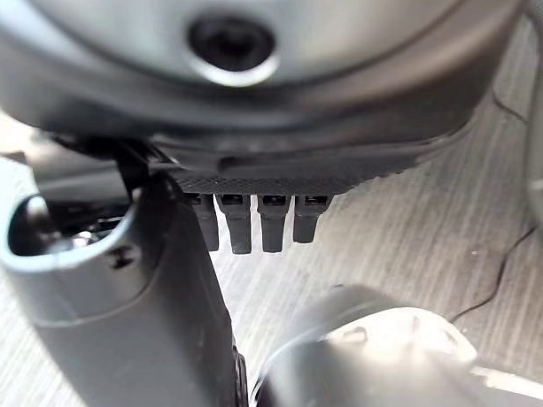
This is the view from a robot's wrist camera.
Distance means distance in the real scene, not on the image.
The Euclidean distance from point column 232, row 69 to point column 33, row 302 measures 0.075 m.
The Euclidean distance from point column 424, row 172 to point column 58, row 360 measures 0.710 m.
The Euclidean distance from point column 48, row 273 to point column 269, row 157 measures 0.063 m.
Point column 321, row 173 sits 0.085 m from the camera.
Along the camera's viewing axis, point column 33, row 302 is 0.065 m out.
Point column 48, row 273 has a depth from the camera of 0.065 m.
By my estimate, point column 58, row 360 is 0.076 m from the camera.
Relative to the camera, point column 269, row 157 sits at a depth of 0.071 m.
